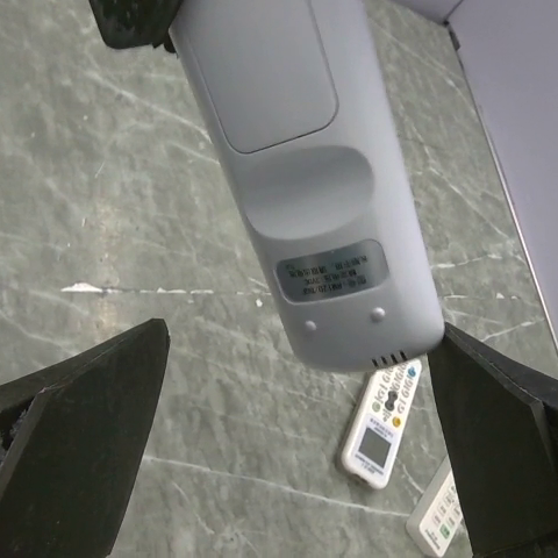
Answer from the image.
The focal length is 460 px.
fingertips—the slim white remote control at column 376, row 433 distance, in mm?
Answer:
275
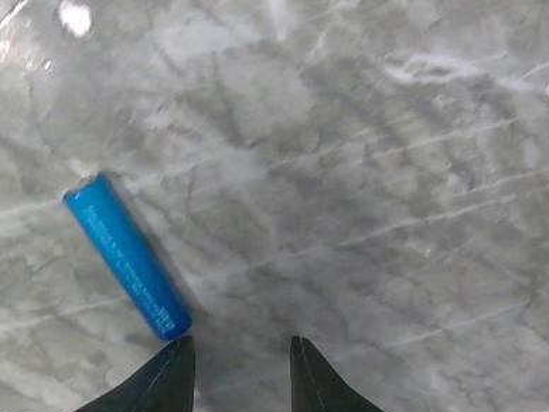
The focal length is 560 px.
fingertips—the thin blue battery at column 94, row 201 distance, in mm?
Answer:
53
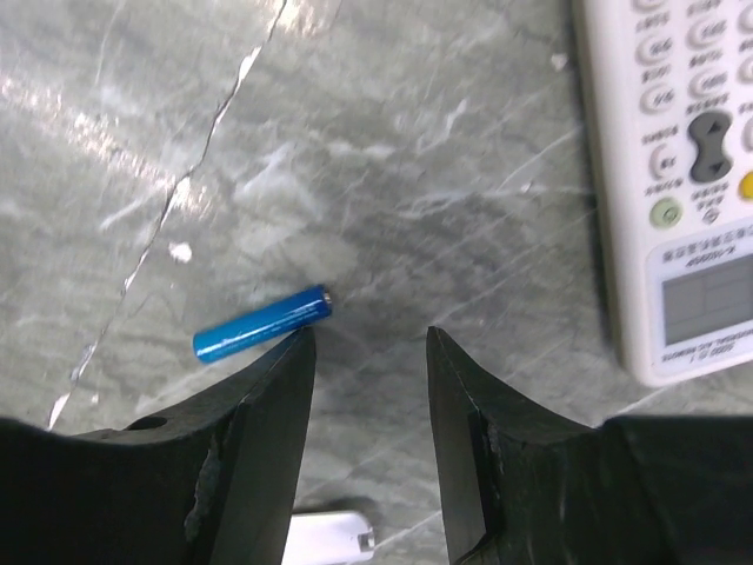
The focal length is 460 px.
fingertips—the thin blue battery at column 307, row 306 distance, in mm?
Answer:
22
